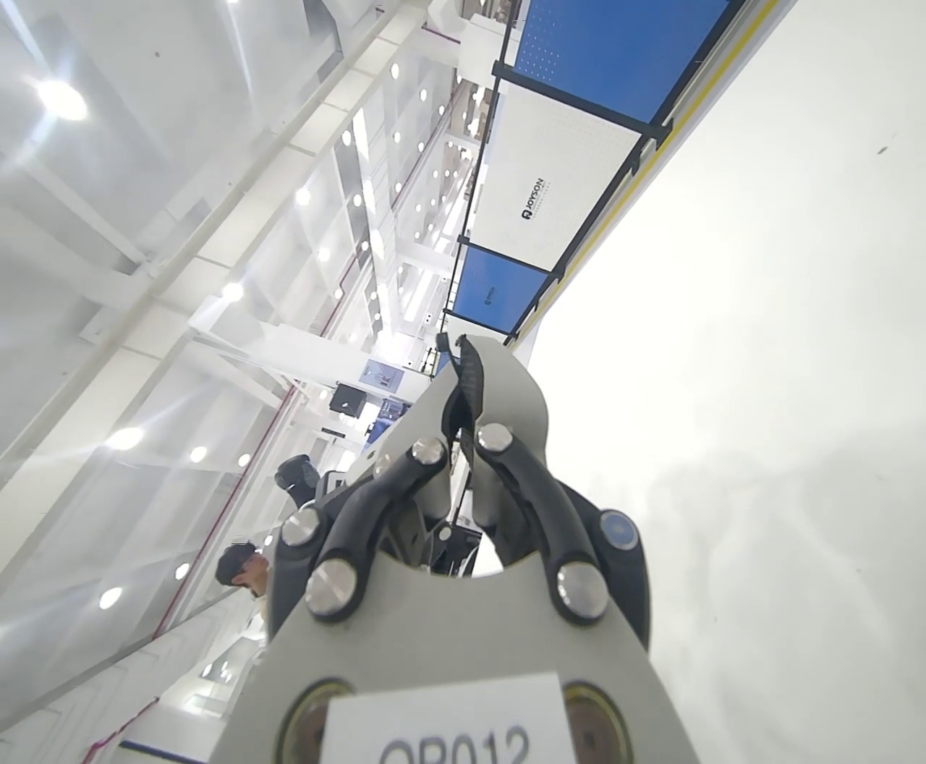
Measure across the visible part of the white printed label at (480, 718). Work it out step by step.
Physical size ≈ 3.4 cm
Endpoints: (327, 718), (566, 718)
Apparent size = 566 - 327 = 239 px
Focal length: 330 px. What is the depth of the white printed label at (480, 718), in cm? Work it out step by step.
Distance = focal length × physical size / apparent size = 330 × 3.4 / 239 = 4.7 cm
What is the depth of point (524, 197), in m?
2.56
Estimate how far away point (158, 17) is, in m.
2.57
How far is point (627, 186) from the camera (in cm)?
218.1
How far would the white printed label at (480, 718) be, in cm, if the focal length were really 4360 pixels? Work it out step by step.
Distance = focal length × physical size / apparent size = 4360 × 3.4 / 239 = 62.0 cm
